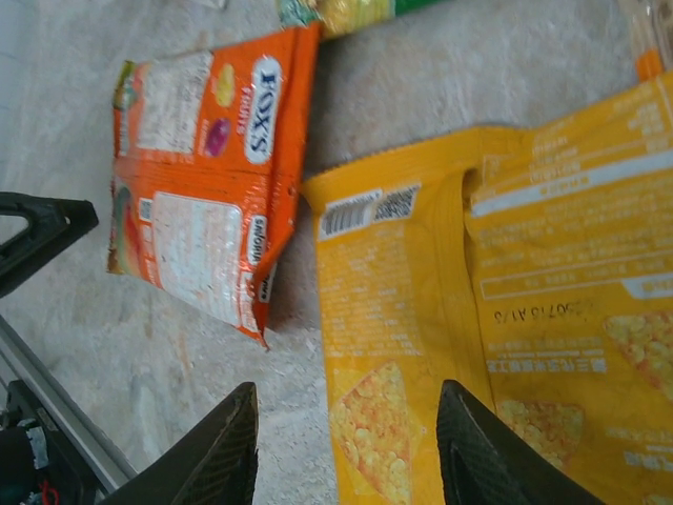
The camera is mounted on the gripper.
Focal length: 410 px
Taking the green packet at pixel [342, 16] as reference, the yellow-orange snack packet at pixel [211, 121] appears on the left side in the photo.
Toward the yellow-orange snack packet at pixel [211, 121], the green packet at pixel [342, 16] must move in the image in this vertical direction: down.
